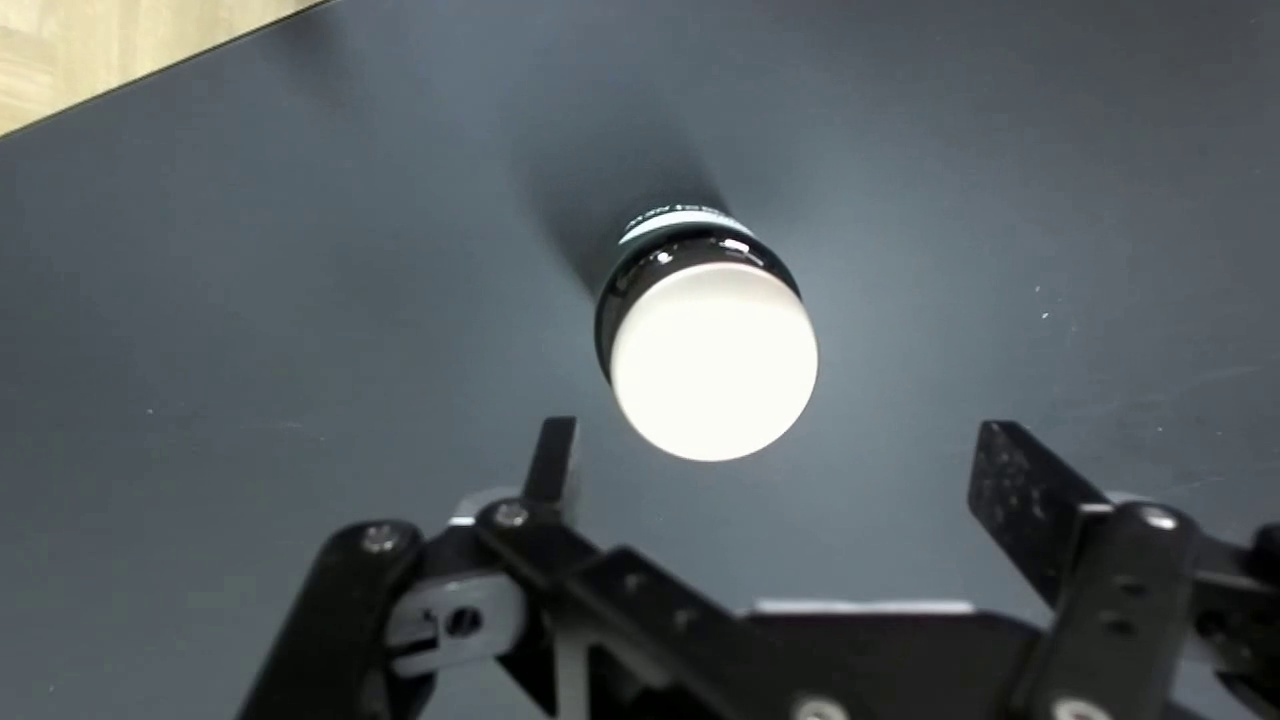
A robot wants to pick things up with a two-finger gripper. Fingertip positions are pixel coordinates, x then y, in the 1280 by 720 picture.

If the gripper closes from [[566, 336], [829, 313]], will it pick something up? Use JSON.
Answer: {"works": true}

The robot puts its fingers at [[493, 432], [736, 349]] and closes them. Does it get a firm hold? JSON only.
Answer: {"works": false, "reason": "finger_hits_object"}

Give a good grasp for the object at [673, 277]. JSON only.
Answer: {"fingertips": [[576, 376], [817, 269]]}

